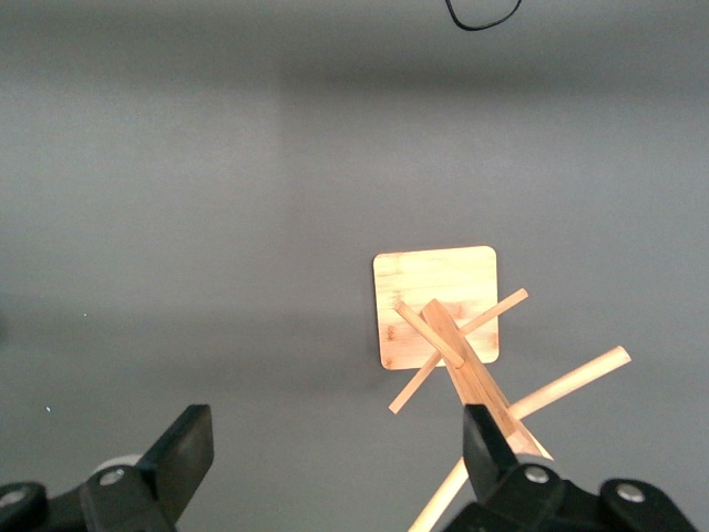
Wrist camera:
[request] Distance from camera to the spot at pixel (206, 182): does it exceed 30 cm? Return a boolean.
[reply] True
